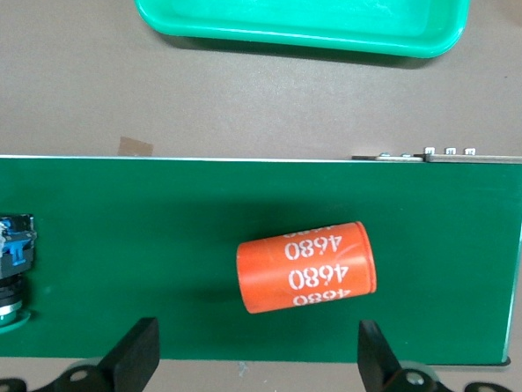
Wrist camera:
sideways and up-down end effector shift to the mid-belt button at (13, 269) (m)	0.17 to the left; 0.01 up
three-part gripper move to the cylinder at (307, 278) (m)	0.02 to the right; 0.01 up; 0.03 forward
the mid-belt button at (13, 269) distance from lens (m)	0.23
